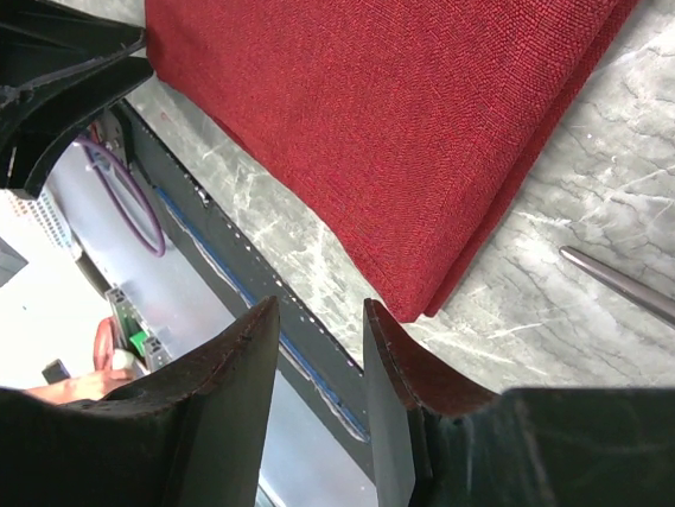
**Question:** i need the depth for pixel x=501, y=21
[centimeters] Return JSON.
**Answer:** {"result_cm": 13.2}

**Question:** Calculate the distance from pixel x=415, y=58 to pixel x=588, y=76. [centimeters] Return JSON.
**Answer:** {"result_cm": 5.9}

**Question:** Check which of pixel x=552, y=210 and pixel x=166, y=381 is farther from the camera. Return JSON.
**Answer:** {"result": "pixel x=552, y=210"}

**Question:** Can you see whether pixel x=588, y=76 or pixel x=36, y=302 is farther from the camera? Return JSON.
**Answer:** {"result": "pixel x=36, y=302"}

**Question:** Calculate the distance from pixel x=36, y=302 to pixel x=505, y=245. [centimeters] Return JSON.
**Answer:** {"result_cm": 276.3}

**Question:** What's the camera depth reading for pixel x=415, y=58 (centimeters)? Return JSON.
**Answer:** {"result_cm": 16.9}

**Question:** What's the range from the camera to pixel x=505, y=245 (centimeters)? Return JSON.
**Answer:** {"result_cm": 18.7}

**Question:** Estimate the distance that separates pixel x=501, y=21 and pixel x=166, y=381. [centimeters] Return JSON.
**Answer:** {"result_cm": 12.8}

